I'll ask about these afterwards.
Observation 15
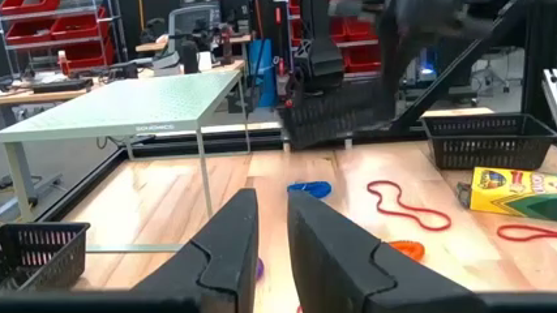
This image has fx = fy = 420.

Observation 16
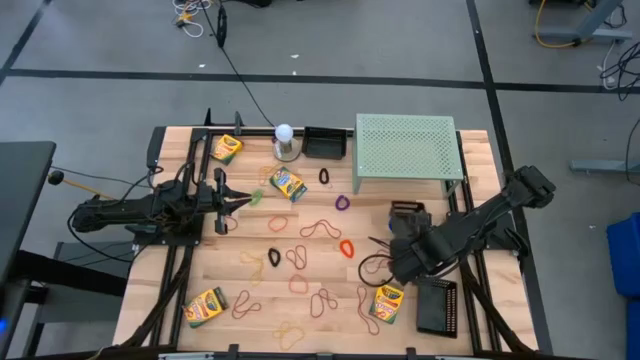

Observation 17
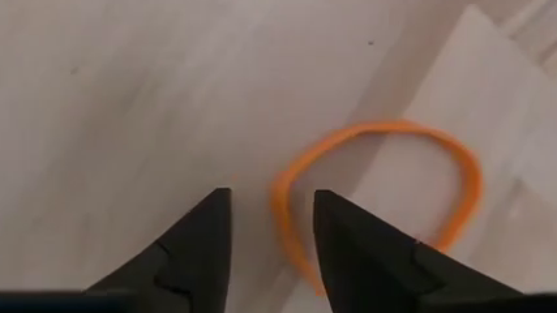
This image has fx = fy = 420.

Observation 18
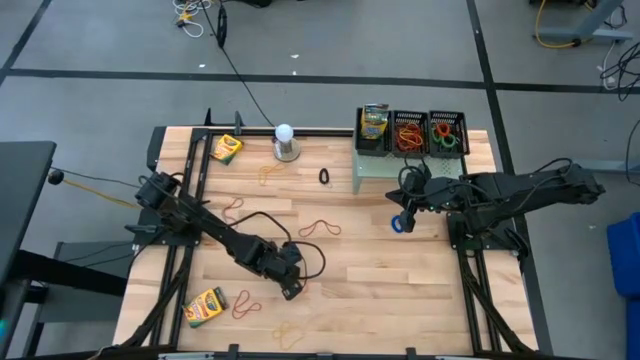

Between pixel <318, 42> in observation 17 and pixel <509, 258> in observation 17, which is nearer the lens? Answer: pixel <318, 42> in observation 17
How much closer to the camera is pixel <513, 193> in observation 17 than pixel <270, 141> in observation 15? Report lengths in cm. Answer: 63.2 centimeters
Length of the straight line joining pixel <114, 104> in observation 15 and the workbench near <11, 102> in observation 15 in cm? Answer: roughly 186.2 centimeters
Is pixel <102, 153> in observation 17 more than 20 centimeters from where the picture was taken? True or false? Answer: false
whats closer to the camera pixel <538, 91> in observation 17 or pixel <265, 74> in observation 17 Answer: pixel <265, 74> in observation 17
